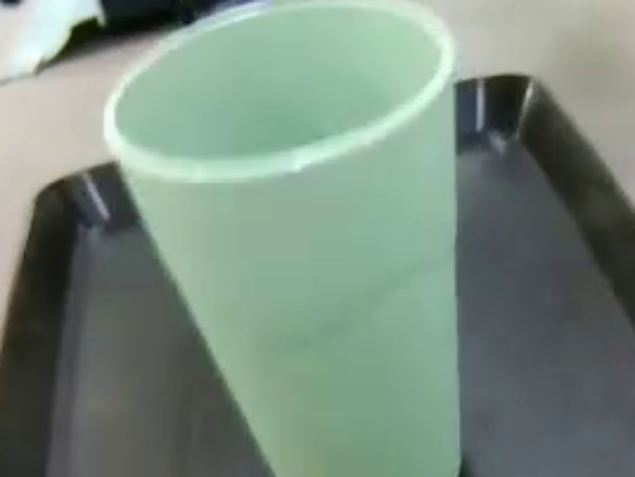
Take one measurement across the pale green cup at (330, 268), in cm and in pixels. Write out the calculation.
Real size ≈ 7.4 cm
Opposite edges: (169, 271), (453, 266)
Apparent size = √((453 − 169)² + (271 − 266)²) = 284 px
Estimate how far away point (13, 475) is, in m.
0.318
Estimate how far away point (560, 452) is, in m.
0.311
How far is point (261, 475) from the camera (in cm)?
31.9
